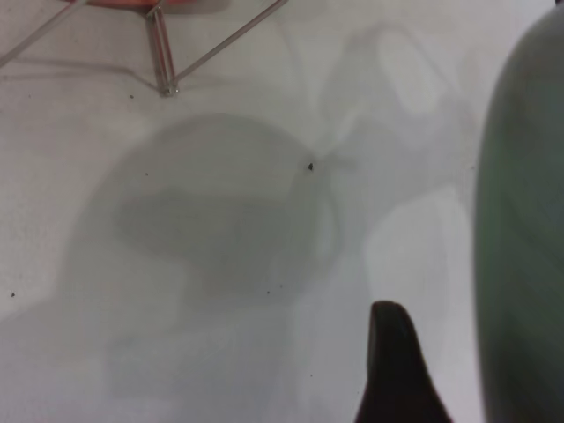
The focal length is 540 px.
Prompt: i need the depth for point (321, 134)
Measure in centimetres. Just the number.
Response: 35.2

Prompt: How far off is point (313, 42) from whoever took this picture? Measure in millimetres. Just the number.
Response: 357

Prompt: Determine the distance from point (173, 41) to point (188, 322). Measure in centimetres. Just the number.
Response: 14.3

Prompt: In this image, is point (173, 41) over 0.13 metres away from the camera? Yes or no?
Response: Yes

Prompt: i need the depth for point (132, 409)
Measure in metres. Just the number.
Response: 0.240

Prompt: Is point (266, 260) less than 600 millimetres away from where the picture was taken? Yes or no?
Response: Yes

